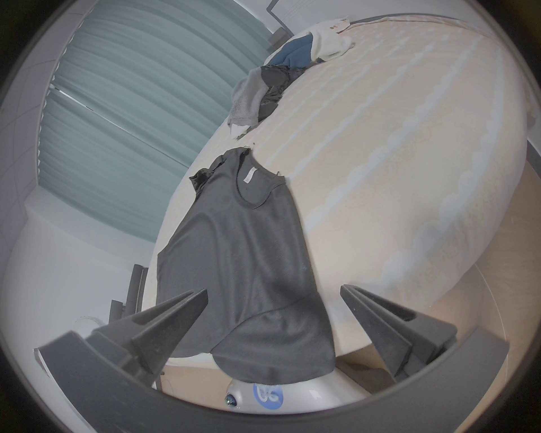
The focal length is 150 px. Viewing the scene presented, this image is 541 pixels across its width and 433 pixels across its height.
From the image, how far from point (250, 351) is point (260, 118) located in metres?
0.476

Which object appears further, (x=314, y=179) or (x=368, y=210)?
(x=314, y=179)

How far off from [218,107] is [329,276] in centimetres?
171.4

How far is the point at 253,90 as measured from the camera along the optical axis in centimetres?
32.7

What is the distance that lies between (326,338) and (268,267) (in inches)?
3.35

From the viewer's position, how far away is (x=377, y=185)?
104 millimetres

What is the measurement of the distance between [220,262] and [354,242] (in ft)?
0.613

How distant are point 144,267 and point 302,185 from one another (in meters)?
2.775

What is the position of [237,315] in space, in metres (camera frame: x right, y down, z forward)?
(-0.037, 0.112, 0.146)

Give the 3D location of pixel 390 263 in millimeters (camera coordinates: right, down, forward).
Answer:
(82, 31, 80)

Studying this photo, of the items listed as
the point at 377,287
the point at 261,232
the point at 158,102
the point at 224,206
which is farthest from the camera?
the point at 158,102

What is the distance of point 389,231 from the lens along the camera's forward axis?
3.43 inches

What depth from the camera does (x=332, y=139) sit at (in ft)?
0.532

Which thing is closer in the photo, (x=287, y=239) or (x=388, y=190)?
(x=388, y=190)

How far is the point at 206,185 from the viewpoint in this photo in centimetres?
42.3

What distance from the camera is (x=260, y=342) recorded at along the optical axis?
11.0 cm

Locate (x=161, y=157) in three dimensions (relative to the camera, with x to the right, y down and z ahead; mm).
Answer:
(-1263, -693, 1400)

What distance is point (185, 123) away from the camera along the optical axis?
124.5 centimetres

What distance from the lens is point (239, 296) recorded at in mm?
157

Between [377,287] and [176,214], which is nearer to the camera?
[377,287]

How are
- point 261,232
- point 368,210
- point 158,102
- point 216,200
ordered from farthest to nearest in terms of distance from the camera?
point 158,102 → point 216,200 → point 261,232 → point 368,210

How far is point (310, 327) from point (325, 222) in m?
0.088

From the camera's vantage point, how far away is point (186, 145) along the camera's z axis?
4.581 feet
